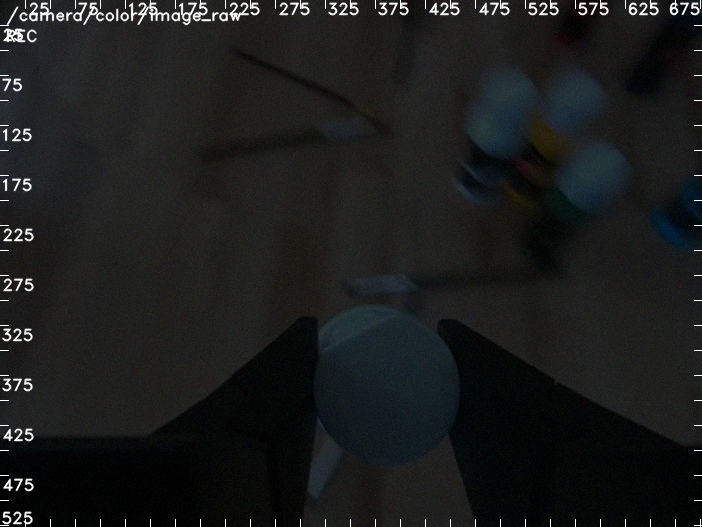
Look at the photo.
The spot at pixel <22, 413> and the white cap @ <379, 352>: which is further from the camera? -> In terms of distance to the camera, between the spot at pixel <22, 413> and the white cap @ <379, 352> the larger belongs to the spot at pixel <22, 413>.
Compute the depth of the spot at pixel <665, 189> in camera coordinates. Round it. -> The camera depth at the spot at pixel <665, 189> is 14 in.
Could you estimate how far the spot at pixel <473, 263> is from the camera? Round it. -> Measured from the camera, the spot at pixel <473, 263> is 13 in away.
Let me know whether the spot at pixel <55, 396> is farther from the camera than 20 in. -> No.
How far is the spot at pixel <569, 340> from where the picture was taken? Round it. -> The photo places the spot at pixel <569, 340> at a depth of 12 in.
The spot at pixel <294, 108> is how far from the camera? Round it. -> The camera depth at the spot at pixel <294, 108> is 16 in.
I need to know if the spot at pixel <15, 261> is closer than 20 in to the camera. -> Yes.
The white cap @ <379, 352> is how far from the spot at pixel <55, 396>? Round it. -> The 3D distance between the spot at pixel <55, 396> and the white cap @ <379, 352> comes to 12 in.
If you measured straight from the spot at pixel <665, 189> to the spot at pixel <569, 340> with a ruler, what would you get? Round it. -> Measured point to point, the spot at pixel <665, 189> and the spot at pixel <569, 340> are 6 in apart.
